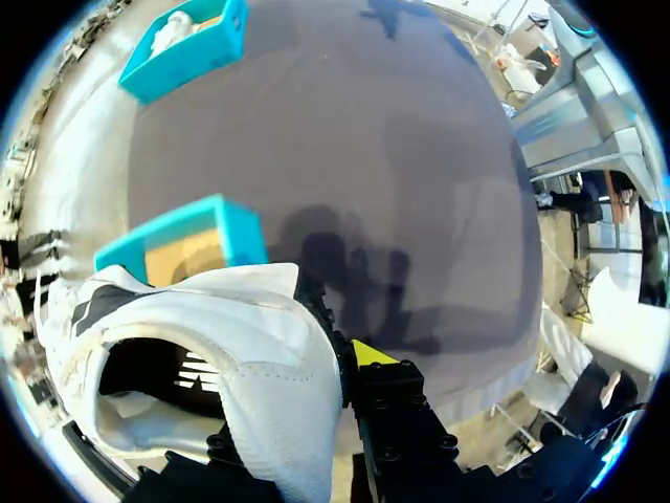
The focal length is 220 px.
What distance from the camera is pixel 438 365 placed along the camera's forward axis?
38.5cm

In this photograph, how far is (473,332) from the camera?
38.4cm

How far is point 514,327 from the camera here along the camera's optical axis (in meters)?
0.39

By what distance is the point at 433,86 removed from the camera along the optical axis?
351 mm

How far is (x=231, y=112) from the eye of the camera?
0.34 m

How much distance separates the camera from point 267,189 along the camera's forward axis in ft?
1.15

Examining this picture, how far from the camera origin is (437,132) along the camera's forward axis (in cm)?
35.7

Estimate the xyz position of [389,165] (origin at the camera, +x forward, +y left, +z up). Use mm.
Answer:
(358, -100, 161)

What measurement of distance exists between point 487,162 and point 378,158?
258 mm

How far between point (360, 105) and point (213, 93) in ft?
1.06

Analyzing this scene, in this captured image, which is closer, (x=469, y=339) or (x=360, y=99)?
(x=360, y=99)

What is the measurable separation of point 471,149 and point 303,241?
0.40 meters

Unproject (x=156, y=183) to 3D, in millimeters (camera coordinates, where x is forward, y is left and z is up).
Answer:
(340, 375, 155)

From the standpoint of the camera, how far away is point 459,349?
385 millimetres

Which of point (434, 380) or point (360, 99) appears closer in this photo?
point (360, 99)

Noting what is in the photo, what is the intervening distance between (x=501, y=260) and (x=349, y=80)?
1.626ft

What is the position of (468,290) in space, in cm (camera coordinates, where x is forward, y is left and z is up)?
(37.7, -26.8, -6.7)

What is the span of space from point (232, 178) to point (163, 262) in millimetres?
218

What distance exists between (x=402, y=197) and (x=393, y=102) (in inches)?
8.05

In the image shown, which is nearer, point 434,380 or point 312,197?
point 312,197

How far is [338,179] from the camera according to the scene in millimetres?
356
